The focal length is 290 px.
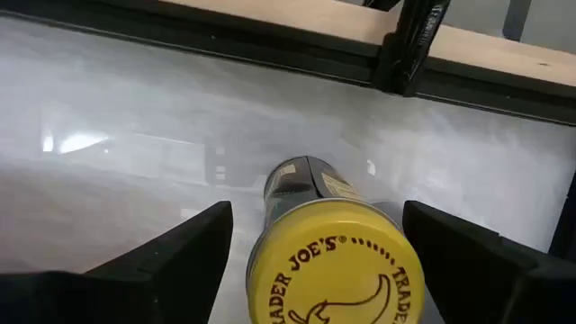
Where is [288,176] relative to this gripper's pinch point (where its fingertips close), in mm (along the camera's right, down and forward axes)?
(-13, -12, 33)

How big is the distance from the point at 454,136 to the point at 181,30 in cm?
17.3

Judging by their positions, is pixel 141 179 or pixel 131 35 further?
pixel 141 179

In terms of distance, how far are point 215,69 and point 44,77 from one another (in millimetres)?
97

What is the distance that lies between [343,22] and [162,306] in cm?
15.7

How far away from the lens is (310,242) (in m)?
0.072

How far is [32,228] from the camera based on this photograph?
0.177 metres

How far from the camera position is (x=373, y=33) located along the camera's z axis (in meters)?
0.160

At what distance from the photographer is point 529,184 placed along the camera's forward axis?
190 mm

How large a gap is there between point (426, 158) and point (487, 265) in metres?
0.129

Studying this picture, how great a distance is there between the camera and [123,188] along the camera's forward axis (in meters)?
0.177

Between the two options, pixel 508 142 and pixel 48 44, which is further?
pixel 508 142

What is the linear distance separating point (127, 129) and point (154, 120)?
0.67 inches

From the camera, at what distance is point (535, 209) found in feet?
0.633

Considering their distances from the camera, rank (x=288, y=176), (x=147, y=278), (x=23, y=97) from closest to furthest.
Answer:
(x=147, y=278) < (x=288, y=176) < (x=23, y=97)

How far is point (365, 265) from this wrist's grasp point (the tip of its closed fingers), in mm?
37

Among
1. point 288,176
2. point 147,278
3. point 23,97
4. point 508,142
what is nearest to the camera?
point 147,278

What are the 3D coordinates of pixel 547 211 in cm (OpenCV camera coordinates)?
(16.9, 3.3, 19.4)

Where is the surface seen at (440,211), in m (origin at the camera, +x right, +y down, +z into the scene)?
(0.047, 0.016, 0.094)

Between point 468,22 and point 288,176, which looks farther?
point 468,22

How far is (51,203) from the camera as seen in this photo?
0.576 ft

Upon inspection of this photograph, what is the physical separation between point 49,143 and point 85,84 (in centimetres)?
4.2

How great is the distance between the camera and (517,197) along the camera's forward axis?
19.1cm

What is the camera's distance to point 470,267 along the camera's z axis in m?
0.072

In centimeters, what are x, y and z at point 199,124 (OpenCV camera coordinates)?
(-5.7, -2.3, 17.3)

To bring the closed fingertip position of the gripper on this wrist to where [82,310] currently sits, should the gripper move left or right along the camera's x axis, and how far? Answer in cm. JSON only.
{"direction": "left", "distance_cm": 4.0}

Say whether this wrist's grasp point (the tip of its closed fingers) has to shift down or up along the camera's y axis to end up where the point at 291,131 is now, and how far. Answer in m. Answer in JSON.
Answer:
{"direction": "up", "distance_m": 0.037}
